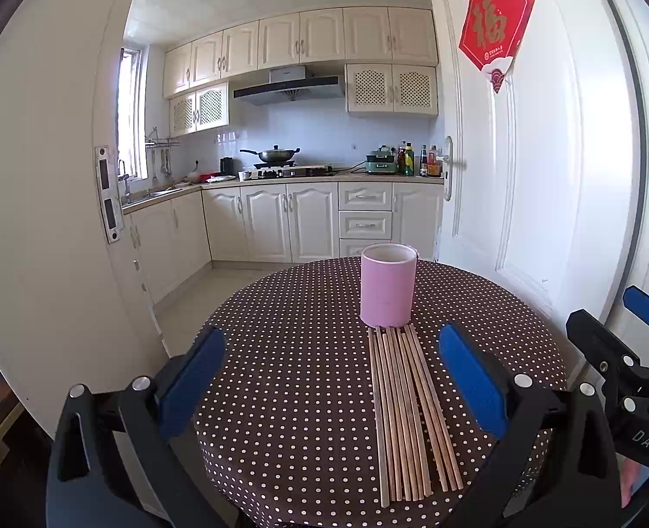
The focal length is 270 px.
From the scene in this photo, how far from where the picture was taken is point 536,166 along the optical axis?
1.323ft

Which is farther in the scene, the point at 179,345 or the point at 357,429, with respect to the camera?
the point at 179,345

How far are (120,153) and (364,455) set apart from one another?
8.124 ft

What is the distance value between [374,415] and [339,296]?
0.254m

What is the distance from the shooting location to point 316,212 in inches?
74.81

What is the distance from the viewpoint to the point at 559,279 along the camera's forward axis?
35.9 cm

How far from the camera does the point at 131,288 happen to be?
336mm

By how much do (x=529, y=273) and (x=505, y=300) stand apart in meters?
0.139

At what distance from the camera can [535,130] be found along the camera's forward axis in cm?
37.5

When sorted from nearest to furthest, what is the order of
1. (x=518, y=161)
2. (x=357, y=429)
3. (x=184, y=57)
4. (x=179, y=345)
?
(x=357, y=429)
(x=518, y=161)
(x=179, y=345)
(x=184, y=57)

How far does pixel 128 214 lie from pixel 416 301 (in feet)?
5.198

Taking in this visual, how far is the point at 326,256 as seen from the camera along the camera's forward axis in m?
2.028

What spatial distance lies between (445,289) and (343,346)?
239 millimetres

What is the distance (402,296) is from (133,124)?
8.227 feet

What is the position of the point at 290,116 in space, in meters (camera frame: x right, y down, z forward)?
(-0.313, -1.282, 2.073)

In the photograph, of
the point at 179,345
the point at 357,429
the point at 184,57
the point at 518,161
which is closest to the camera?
the point at 357,429

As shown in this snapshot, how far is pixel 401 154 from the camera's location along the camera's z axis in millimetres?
1861

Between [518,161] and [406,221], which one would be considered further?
[406,221]

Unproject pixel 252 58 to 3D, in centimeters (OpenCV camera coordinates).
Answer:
(-59.7, -160.9, 160.5)

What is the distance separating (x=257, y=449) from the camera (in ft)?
0.685

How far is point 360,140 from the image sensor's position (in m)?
2.076

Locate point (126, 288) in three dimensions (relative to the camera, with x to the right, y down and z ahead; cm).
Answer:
(-30.0, 4.0, 32.4)

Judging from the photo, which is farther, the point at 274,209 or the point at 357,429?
the point at 274,209
